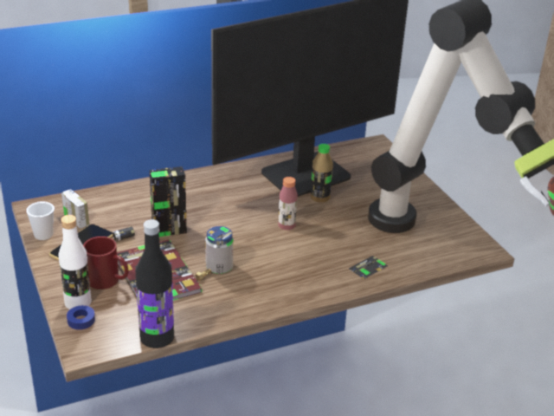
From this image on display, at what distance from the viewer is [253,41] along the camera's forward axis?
218.2 cm

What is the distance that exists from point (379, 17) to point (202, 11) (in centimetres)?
48.3

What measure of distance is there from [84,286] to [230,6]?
0.925 meters

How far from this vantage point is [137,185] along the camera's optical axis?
8.027 feet

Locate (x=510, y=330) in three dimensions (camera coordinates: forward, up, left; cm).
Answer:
(339.1, -47.2, -89.9)

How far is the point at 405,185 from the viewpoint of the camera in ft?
7.378

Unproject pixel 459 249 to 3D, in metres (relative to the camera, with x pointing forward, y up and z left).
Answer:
(2.250, -0.105, -0.466)

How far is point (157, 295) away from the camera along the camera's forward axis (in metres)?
1.824

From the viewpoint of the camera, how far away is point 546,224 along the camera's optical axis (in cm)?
401.2

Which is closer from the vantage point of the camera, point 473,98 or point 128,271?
point 128,271

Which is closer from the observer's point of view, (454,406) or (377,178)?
(377,178)

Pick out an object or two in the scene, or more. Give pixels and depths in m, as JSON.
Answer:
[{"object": "bottle", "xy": [154, 291], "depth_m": 1.818}, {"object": "box", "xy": [75, 208], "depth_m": 2.240}]

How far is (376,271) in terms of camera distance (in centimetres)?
215.8

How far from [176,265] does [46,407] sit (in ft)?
3.683

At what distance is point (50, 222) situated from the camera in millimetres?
2197

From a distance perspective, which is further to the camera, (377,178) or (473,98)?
(473,98)

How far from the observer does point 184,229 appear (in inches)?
88.75

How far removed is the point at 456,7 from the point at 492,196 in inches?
94.31
